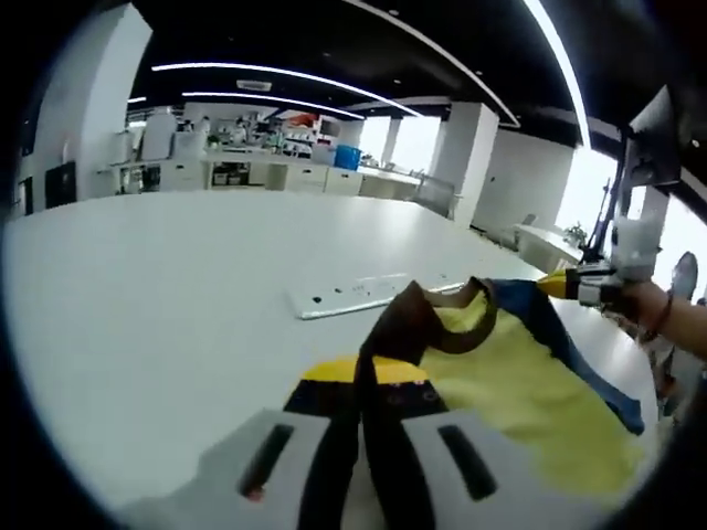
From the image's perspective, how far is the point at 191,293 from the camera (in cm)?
21.2

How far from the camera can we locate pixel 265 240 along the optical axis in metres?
0.375

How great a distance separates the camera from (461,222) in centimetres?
402.5

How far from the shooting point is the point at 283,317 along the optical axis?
0.224 m

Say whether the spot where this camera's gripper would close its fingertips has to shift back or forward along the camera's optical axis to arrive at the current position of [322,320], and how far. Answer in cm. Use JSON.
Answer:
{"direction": "forward", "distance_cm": 11.0}

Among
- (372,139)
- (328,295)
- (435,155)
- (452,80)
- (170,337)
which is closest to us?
(170,337)

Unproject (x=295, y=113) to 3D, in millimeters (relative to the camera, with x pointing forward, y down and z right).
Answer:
(4865, -3798, -1697)

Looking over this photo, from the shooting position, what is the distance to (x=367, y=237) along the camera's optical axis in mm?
481

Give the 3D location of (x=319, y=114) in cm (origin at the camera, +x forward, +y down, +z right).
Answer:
(528.7, -399.5, -114.4)

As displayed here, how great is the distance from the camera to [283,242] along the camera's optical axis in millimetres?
381

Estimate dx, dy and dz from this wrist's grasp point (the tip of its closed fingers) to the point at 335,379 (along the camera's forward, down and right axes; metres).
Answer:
(-0.033, 0.000, -0.009)

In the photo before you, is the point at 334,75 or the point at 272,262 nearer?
the point at 272,262

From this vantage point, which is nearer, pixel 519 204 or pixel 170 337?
pixel 170 337

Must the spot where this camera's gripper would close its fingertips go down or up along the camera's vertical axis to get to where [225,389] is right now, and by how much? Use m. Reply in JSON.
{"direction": "down", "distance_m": 0.045}

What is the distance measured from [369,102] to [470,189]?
3687 mm

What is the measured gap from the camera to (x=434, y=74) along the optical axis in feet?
9.012

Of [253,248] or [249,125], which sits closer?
[253,248]

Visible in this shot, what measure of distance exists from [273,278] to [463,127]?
441.6 cm

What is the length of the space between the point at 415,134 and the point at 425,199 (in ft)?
10.472

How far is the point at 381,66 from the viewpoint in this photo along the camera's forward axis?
9.545 ft

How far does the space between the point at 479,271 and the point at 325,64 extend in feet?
14.701

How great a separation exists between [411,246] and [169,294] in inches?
17.65

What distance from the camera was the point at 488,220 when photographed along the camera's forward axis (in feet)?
13.889

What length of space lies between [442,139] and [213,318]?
5136mm

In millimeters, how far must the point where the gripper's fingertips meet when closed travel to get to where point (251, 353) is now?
108

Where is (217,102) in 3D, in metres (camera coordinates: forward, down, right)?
(3.917, -4.015, -3.633)

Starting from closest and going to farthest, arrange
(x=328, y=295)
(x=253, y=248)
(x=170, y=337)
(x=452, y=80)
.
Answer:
(x=170, y=337) → (x=328, y=295) → (x=253, y=248) → (x=452, y=80)
